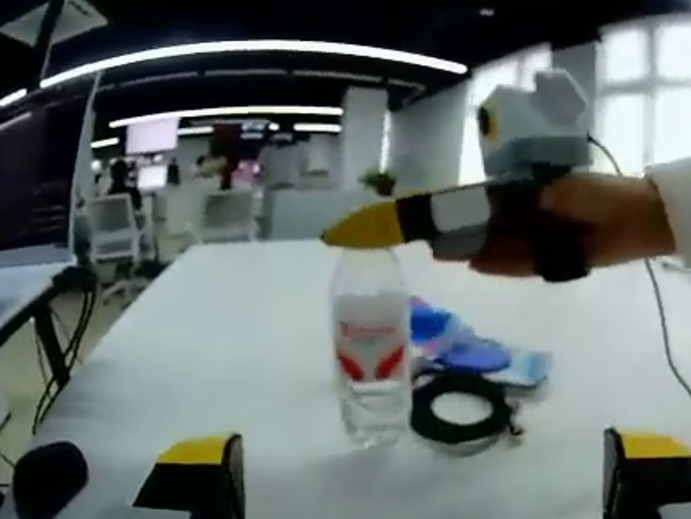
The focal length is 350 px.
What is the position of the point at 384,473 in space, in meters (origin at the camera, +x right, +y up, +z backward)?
(0.026, -0.175, -0.247)

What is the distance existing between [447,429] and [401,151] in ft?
20.773

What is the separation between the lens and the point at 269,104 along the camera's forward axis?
5627 mm

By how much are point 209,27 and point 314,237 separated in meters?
3.490

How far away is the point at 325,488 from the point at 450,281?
61.7 centimetres

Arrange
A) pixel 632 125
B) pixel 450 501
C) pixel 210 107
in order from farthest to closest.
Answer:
1. pixel 210 107
2. pixel 632 125
3. pixel 450 501

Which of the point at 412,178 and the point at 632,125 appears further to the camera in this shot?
the point at 412,178

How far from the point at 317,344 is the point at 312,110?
5.979 meters

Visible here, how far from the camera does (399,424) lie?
0.229 m

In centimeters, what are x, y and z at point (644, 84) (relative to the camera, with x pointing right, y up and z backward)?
(230.6, 154.4, -178.6)

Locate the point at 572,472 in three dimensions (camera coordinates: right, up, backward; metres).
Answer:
(0.190, -0.187, -0.214)

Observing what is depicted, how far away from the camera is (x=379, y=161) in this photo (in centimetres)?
574.6

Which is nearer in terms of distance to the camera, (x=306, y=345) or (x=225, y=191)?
(x=306, y=345)

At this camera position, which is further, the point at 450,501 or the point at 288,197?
the point at 288,197

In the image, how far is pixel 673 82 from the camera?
150.2 cm

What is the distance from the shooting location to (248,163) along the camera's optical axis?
11.050ft

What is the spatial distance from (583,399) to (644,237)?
25.4cm

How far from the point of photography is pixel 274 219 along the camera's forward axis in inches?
59.86

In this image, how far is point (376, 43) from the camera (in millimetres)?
4005

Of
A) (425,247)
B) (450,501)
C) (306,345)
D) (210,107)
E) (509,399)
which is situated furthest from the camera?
(210,107)

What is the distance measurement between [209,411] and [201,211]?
2342mm

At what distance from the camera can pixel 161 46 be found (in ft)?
10.396

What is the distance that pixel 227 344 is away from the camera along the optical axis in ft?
1.543
